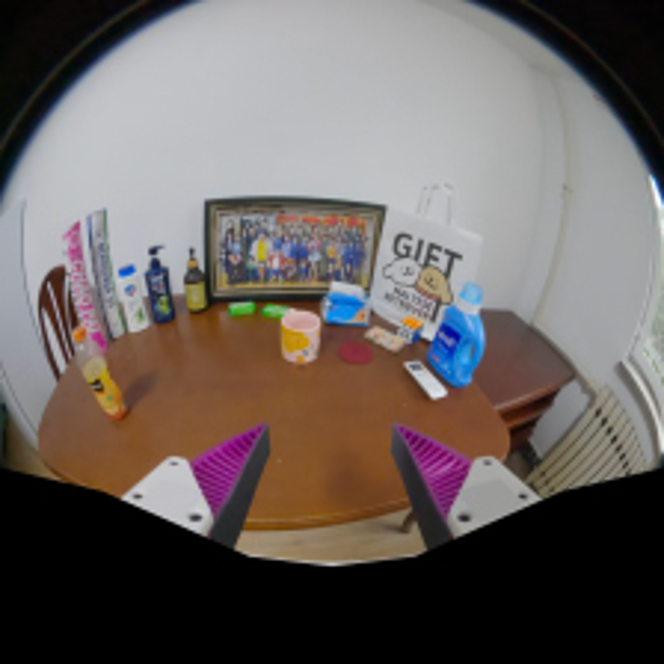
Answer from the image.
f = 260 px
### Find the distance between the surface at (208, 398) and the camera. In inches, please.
approximately 19.1 inches

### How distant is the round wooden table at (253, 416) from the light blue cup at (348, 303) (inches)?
approximately 17.4 inches

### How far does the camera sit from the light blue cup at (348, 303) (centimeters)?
approximately 77.6 centimeters

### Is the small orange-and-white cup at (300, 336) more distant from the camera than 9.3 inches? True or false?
true

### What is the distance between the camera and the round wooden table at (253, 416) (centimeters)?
approximately 46.9 centimeters

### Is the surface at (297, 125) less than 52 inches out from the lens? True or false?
true

